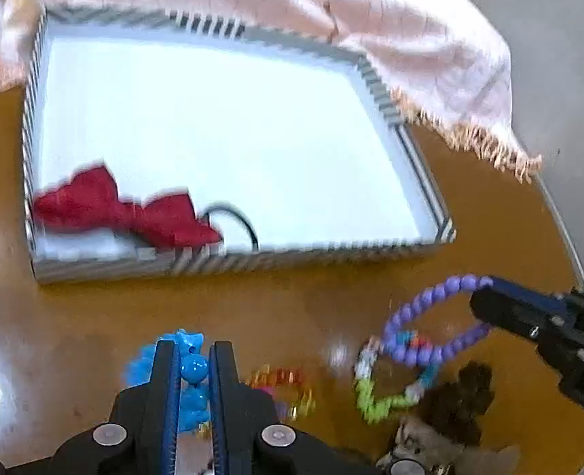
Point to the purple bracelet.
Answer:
(433, 327)

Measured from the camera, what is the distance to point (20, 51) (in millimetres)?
250

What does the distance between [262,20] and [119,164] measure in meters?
0.259

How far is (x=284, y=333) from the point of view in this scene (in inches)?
10.58

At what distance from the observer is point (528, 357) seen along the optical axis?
39.9cm

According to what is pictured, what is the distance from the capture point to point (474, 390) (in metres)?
0.288

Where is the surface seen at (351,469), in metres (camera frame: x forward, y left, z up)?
(0.075, -0.014, -0.046)

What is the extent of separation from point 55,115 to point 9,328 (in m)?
0.157

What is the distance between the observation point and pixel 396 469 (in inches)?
2.71

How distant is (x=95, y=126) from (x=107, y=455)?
257 mm

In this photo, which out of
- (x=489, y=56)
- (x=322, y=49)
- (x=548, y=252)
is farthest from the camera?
(x=548, y=252)

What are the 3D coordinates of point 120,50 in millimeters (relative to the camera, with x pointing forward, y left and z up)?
(311, 140, 163)

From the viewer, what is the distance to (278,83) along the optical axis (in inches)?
15.07

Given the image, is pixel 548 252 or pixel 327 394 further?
pixel 548 252

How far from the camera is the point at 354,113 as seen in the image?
1.376ft

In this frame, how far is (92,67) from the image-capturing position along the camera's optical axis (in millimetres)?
289

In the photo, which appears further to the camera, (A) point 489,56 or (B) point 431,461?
(A) point 489,56

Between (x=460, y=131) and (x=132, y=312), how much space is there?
0.489m
